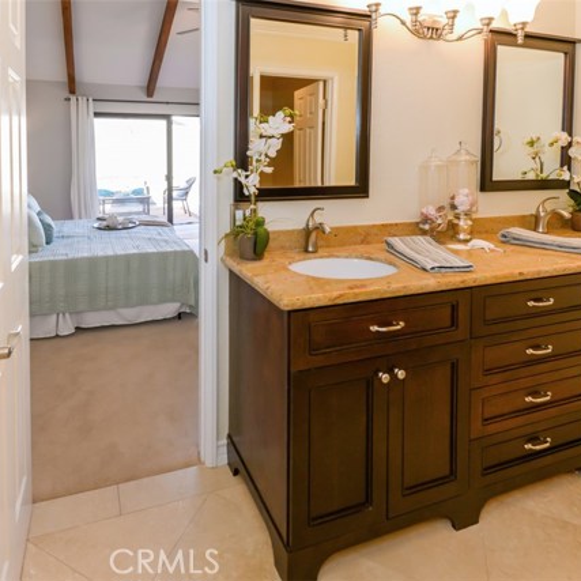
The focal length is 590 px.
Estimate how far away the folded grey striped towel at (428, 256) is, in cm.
210.5
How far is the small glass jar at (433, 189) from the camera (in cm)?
261.1
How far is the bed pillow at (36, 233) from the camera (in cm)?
434.4
